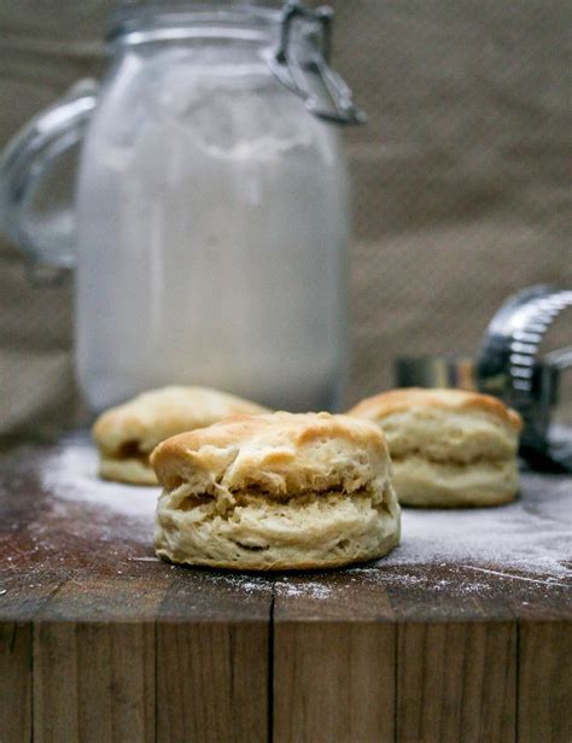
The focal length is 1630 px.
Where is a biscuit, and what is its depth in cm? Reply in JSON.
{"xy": [276, 492], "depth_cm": 43.4}
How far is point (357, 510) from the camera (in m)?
0.440
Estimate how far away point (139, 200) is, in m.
0.616
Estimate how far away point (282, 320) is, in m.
0.621
